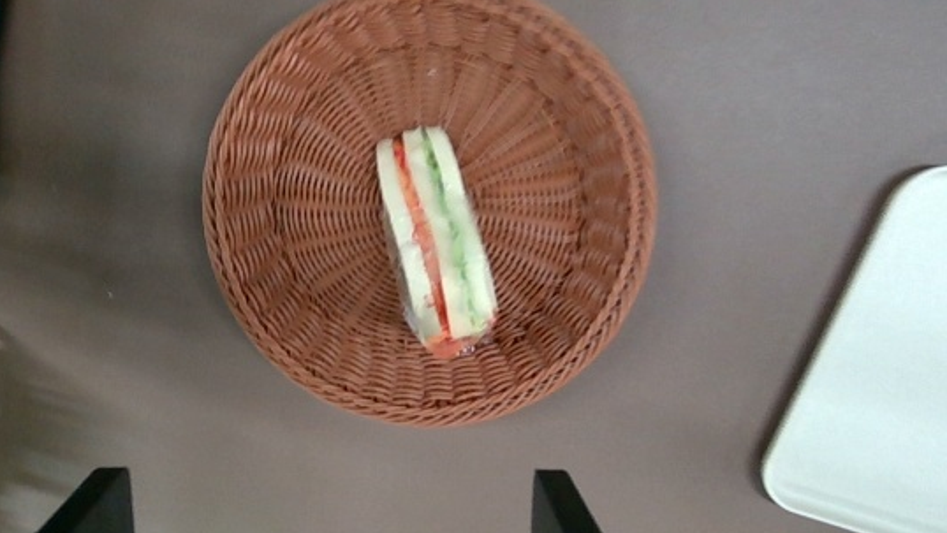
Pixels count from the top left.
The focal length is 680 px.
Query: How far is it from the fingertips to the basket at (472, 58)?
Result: 351 millimeters.
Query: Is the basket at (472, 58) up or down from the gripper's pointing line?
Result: Up.
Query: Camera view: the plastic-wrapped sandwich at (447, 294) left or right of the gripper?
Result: Right.
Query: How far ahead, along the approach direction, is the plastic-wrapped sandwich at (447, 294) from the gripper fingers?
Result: 230 millimeters.
